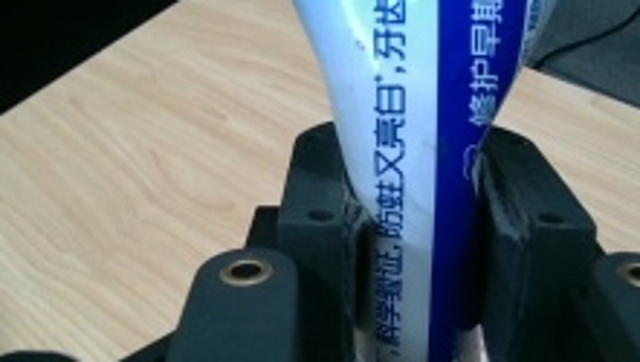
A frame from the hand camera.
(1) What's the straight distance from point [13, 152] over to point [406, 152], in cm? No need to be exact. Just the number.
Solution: 51
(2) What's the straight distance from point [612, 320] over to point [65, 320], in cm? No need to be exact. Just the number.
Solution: 39
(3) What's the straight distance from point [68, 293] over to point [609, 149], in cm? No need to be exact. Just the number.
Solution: 37
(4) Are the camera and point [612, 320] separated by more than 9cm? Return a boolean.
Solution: False
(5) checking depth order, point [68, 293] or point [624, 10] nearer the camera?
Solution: point [68, 293]
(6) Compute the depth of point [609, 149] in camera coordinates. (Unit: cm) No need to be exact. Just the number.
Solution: 42
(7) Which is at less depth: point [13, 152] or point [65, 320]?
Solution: point [65, 320]
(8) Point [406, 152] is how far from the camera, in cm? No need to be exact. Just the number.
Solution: 8
